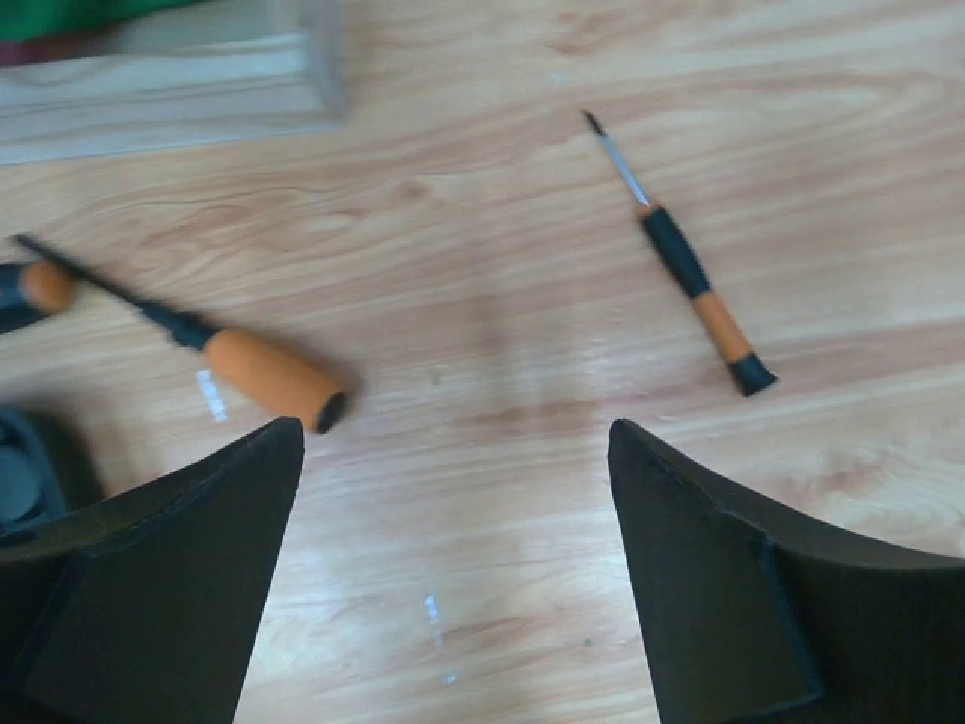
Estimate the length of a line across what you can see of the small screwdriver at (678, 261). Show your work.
True size ≈ 14.6 cm
Endpoints: (584, 114), (761, 389)
Apparent size = √((761 − 584)² + (389 − 114)²) = 327 px
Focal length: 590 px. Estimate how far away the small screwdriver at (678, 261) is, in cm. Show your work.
Depth = focal length × true size / apparent size = 590 × 14.6 / 327 = 26.3 cm
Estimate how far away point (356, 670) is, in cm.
26.7
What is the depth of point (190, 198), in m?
0.28
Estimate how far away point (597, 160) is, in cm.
26.8
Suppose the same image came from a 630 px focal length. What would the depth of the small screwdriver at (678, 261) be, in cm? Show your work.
Depth = focal length × true size / apparent size = 630 × 14.6 / 327 = 28.1 cm
